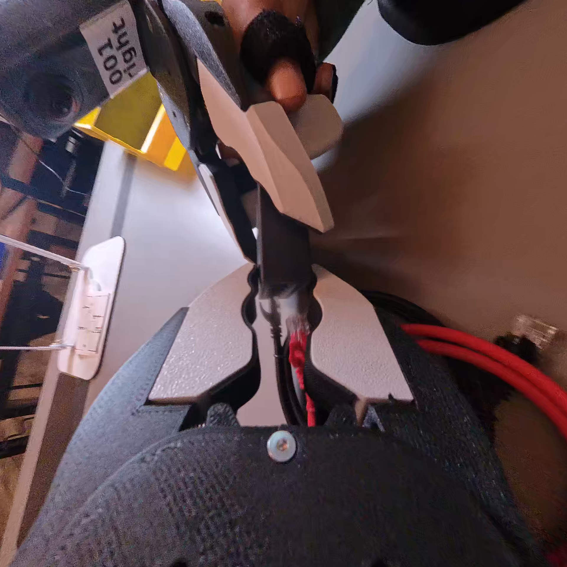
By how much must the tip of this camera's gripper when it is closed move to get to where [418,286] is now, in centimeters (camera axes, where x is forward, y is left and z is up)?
(0.2, -8.3, -1.1)

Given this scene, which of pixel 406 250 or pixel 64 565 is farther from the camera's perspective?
pixel 406 250

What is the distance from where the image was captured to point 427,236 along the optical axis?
15.0 cm

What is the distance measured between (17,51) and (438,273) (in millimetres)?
227

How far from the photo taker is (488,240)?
13.3 cm

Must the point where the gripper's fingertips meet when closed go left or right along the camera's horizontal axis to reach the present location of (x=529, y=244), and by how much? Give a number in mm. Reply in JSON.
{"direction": "right", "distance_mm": 127}

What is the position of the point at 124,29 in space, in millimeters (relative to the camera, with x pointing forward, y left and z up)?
(123, 83, 132)

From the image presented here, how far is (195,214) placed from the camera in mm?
297

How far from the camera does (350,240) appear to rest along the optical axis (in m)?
0.177

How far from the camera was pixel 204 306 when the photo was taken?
9.4 centimetres

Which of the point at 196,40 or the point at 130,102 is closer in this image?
the point at 196,40

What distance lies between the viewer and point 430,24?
0.167 metres

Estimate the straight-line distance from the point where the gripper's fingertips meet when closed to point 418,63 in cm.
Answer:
18.9

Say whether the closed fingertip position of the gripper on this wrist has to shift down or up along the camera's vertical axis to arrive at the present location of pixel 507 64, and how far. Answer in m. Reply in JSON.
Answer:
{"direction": "up", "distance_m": 0.126}

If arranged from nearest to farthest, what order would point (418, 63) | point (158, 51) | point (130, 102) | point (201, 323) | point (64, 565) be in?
point (64, 565), point (201, 323), point (158, 51), point (418, 63), point (130, 102)

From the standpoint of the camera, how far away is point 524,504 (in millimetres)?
105

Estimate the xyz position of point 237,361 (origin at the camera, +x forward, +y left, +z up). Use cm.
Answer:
(7.3, 1.4, -2.4)

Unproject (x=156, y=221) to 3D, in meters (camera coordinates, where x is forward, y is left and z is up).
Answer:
(0.348, 0.186, 0.091)

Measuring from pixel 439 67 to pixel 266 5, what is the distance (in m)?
0.139

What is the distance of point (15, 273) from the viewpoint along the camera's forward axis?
115.6 centimetres

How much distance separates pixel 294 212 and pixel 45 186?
2047 mm

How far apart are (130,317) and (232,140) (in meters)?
0.309

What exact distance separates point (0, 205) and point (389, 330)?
2196 mm

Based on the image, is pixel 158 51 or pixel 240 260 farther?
pixel 240 260

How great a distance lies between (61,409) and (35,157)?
62.67 inches

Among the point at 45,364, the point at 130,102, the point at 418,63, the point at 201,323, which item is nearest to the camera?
the point at 201,323

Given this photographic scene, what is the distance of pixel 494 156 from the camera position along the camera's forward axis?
139mm
